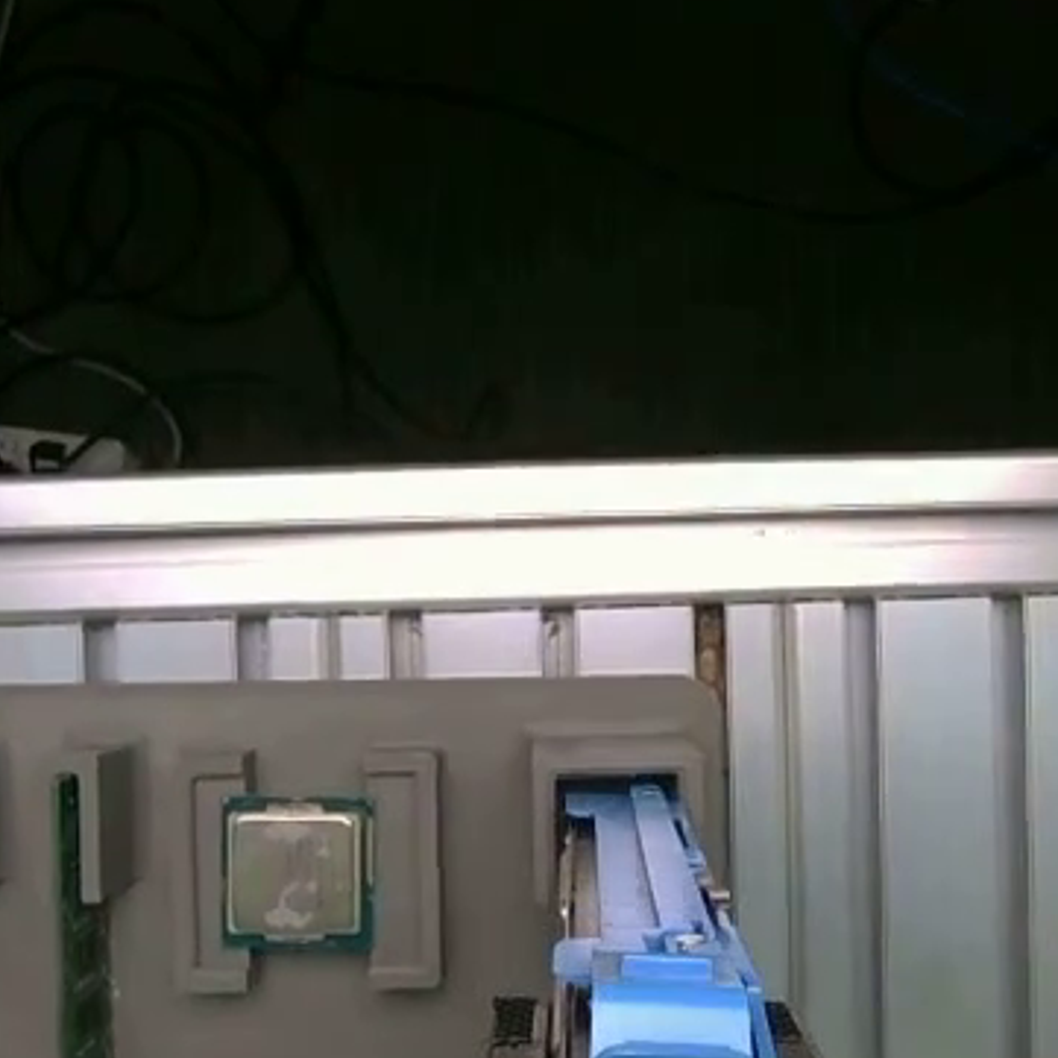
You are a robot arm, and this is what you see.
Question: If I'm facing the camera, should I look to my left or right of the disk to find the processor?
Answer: Right

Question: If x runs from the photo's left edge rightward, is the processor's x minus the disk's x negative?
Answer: Yes

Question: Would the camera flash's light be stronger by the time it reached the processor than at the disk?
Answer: No

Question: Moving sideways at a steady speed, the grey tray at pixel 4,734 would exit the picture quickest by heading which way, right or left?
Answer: Left

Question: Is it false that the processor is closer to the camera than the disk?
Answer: Yes

